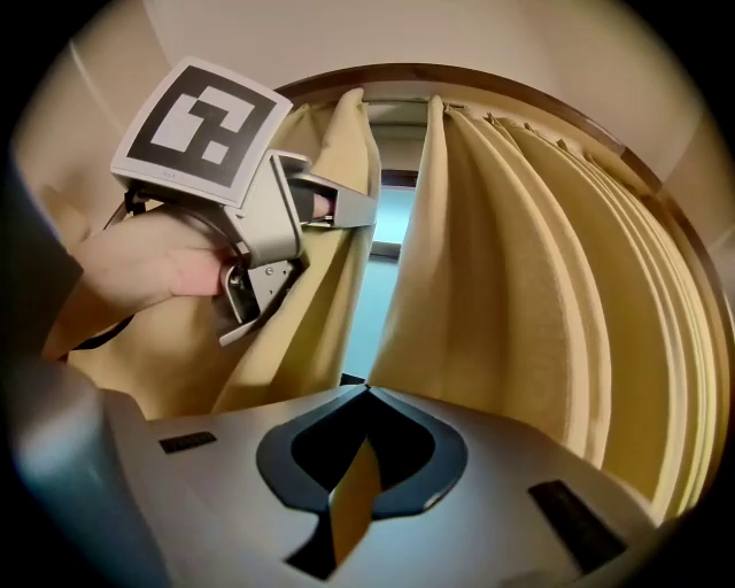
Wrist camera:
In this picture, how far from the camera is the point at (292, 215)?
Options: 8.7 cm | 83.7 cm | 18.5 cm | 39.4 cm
8.7 cm
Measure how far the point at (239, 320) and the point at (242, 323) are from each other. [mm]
3 mm
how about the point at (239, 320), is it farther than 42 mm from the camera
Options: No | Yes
Yes
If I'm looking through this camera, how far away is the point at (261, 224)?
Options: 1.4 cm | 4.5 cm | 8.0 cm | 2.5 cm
8.0 cm
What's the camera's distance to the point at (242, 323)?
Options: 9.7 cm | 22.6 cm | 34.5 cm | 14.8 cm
9.7 cm
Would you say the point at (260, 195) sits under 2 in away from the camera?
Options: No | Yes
No
